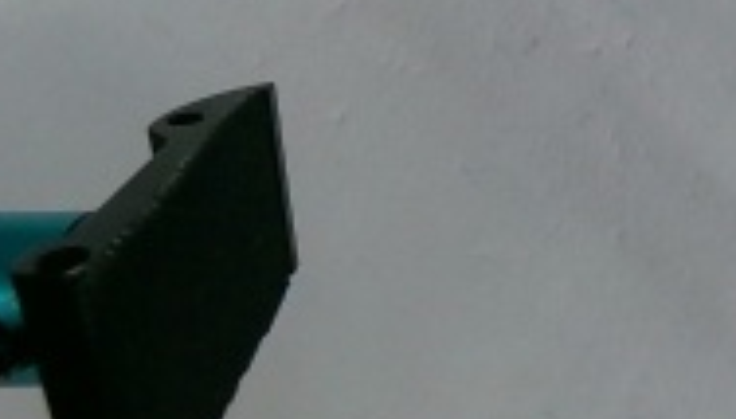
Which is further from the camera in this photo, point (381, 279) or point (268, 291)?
point (381, 279)

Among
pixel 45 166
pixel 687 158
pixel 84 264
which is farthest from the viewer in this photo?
pixel 45 166

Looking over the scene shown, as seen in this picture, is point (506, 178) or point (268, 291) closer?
point (268, 291)

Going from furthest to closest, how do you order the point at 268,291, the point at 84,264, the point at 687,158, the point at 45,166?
the point at 45,166 → the point at 687,158 → the point at 268,291 → the point at 84,264

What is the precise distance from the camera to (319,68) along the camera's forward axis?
0.26m

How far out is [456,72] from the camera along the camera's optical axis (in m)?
0.26

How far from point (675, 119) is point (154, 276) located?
0.21 m

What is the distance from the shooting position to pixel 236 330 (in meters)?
0.09

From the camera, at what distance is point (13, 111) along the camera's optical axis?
0.27 metres

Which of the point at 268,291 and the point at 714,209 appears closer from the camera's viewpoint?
the point at 268,291

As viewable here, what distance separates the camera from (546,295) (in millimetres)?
258

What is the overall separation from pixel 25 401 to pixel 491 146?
15.4 cm

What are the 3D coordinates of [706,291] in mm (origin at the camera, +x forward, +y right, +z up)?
(252, 104, -26)

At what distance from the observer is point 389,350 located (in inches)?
10.42

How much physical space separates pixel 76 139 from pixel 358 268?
0.09 metres

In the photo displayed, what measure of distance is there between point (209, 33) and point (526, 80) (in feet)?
0.31

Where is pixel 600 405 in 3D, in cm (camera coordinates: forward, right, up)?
(25.9, 7.1, -6.0)

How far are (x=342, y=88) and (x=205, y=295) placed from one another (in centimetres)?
17.9

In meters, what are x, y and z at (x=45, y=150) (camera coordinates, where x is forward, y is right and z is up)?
(0.271, -0.092, 0.018)

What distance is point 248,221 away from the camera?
0.10 meters

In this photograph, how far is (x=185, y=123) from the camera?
3.74 inches

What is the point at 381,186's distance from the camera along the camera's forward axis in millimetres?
261

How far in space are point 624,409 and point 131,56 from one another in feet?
0.60
